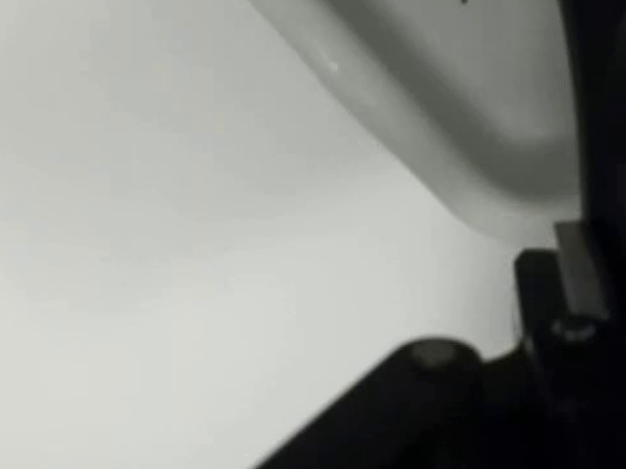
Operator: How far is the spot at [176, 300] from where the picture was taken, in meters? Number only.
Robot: 0.269
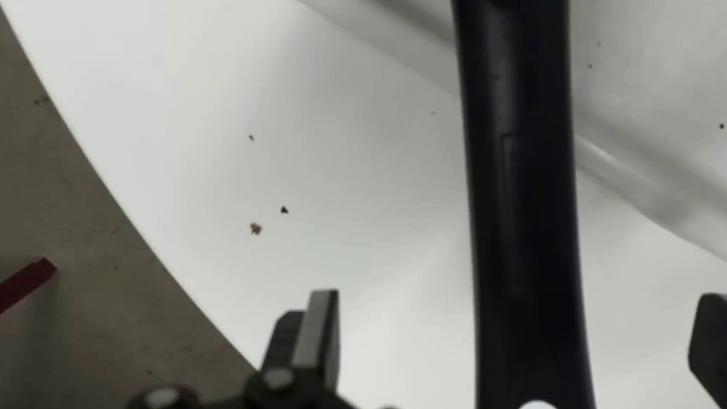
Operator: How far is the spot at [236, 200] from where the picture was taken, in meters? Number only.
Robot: 0.254
